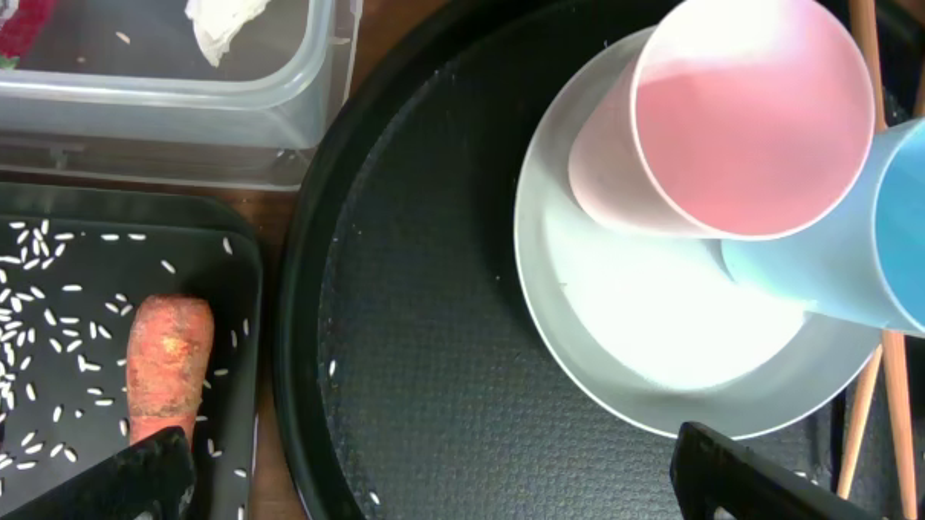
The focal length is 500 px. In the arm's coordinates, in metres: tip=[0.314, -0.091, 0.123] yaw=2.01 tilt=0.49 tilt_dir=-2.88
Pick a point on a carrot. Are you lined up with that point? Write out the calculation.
Carrot: pixel (168, 367)
Spot straight below the gripper: (406, 357)
Error right in the image ≈ -0.093 m
Error up in the image ≈ 0.000 m
Image right, in the arm's axes = (cos(yaw), sin(yaw)) = (cos(2.01), sin(2.01)) = (-0.425, 0.905)
Image up, in the arm's axes = (-sin(yaw), cos(yaw)) = (-0.905, -0.425)
Move = error right × image right + error up × image up = -0.093 × (-0.425, 0.905) + 0.000 × (-0.905, -0.425) = (0.040, -0.084) m
New position = tip + move = (0.314, -0.091) + (0.040, -0.084) = (0.354, -0.175) m
Length of the move = √(0.040² + (-0.084)²) = 0.093 m
Lined up (within 0.02 m)? 0.093 ≥ 0.02, so no
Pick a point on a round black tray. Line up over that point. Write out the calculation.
Round black tray: pixel (407, 308)
Spot straight below the gripper: (406, 357)
Error right in the image ≈ 0.000 m
Error up in the image ≈ 0.022 m
Image right, in the arm's axes = (cos(yaw), sin(yaw)) = (cos(2.01), sin(2.01)) = (-0.425, 0.905)
Image up, in the arm's axes = (-sin(yaw), cos(yaw)) = (-0.905, -0.425)
Move = error right × image right + error up × image up = 0.000 × (-0.425, 0.905) + 0.022 × (-0.905, -0.425) = (-0.020, -0.009) m
New position = tip + move = (0.314, -0.091) + (-0.020, -0.009) = (0.294, -0.100) m
Length of the move = √((-0.020)² + (-0.009)²) = 0.022 m
Lined up before moving (within 0.02 m)? 0.022 ≥ 0.02, so no
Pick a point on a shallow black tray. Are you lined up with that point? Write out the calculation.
Shallow black tray: pixel (239, 352)
Spot straight below the gripper: (406, 357)
Error right in the image ≈ -0.074 m
Error up in the image ≈ 0.002 m
Image right, in the arm's axes = (cos(yaw), sin(yaw)) = (cos(2.01), sin(2.01)) = (-0.425, 0.905)
Image up, in the arm's axes = (-sin(yaw), cos(yaw)) = (-0.905, -0.425)
Move = error right × image right + error up × image up = -0.074 × (-0.425, 0.905) + 0.002 × (-0.905, -0.425) = (0.030, -0.068) m
New position = tip + move = (0.314, -0.091) + (0.030, -0.068) = (0.344, -0.159) m
Length of the move = √(0.030² + (-0.068)²) = 0.074 m
Lined up (within 0.02 m)? 0.074 ≥ 0.02, so no
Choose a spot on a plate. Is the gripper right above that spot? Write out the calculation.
Plate: pixel (665, 352)
Spot straight below the gripper: (406, 357)
Error right in the image ≈ 0.125 m
Error up in the image ≈ 0.002 m
Image right, in the arm's axes = (cos(yaw), sin(yaw)) = (cos(2.01), sin(2.01)) = (-0.425, 0.905)
Image up, in the arm's axes = (-sin(yaw), cos(yaw)) = (-0.905, -0.425)
Move = error right × image right + error up × image up = 0.125 × (-0.425, 0.905) + 0.002 × (-0.905, -0.425) = (-0.055, 0.112) m
New position = tip + move = (0.314, -0.091) + (-0.055, 0.112) = (0.259, 0.021) m
Length of the move = √((-0.055)² + 0.112²) = 0.125 m
Lined up (within 0.02 m)? 0.125 ≥ 0.02, so no
